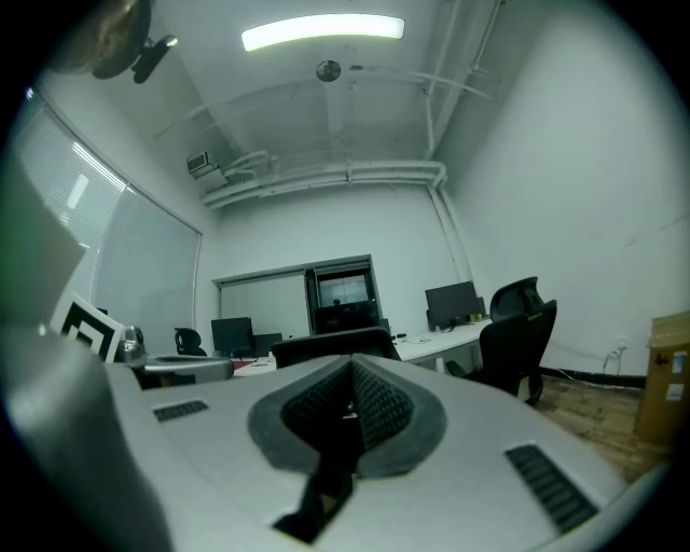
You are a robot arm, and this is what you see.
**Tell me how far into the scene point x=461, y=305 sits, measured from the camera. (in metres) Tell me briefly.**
Depth: 1.63 metres.

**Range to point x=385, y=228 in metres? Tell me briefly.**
2.15 metres from the camera.

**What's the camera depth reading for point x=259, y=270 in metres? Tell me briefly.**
Maybe 2.00 metres.

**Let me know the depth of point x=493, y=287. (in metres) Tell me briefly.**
Maybe 1.70 metres.

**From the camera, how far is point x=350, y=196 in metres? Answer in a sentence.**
I'd estimate 2.30 metres.

